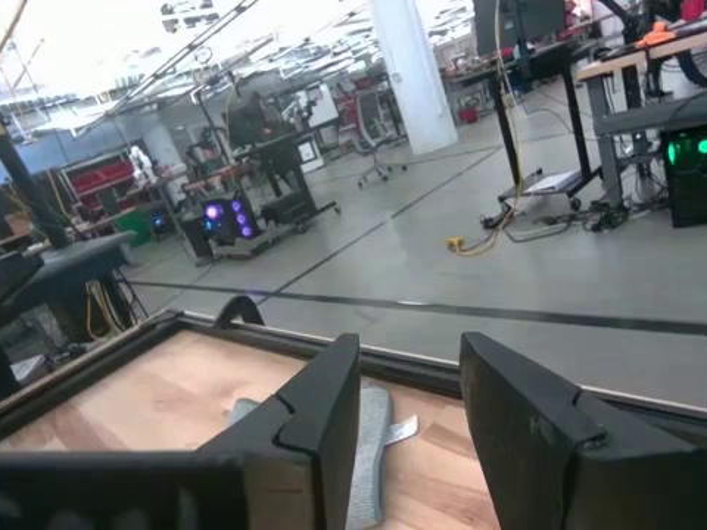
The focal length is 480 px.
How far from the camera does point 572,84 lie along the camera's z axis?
9.600ft

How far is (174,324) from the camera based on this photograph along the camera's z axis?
2.641ft

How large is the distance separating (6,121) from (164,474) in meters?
1.71

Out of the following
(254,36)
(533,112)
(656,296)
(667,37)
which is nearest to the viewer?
(656,296)

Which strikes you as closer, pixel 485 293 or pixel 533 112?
pixel 485 293

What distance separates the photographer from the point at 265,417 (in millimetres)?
66

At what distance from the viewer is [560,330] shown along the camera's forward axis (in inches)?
73.90

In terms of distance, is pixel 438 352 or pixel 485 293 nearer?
pixel 438 352

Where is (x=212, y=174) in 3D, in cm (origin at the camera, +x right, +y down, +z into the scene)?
(-142.7, -92.0, 488.3)

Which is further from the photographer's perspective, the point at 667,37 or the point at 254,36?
the point at 254,36

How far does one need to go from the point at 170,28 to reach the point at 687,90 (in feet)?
16.02

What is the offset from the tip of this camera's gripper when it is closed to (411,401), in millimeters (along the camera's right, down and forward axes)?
(37, 98, 299)

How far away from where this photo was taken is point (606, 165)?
261.7 centimetres

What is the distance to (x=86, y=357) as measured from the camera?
2.567 ft

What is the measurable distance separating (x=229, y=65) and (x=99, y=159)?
5.669ft

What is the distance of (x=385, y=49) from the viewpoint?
540.9cm

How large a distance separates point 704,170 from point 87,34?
539.1 cm

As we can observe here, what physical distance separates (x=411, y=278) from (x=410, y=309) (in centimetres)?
41.1

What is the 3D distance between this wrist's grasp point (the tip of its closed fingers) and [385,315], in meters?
2.50

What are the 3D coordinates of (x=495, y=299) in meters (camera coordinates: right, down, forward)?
(0.691, 0.168, 2.305)

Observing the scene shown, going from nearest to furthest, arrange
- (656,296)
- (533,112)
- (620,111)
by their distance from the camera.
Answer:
1. (656,296)
2. (620,111)
3. (533,112)

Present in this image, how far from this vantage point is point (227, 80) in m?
5.32

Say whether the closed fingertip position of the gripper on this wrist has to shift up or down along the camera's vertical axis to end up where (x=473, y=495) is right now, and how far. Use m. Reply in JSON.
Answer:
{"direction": "down", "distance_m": 0.126}

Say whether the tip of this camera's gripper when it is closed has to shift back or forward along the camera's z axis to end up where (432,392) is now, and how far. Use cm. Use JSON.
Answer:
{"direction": "forward", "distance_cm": 30.0}

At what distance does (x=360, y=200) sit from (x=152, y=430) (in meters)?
4.86

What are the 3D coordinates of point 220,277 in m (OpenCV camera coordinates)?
(-1.234, 0.116, 4.456)

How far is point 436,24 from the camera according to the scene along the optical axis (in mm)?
5481
